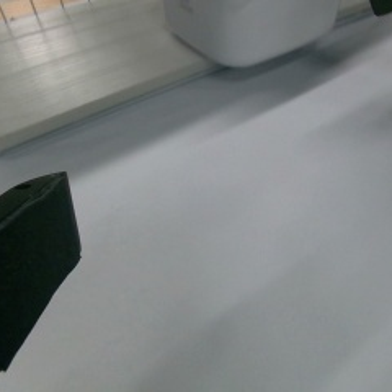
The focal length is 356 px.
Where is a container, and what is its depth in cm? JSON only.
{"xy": [252, 28], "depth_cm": 23.6}
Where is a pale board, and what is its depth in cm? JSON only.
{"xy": [64, 74], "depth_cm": 25.1}
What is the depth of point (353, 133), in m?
0.236
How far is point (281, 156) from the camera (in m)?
0.221
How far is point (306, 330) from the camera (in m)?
0.151
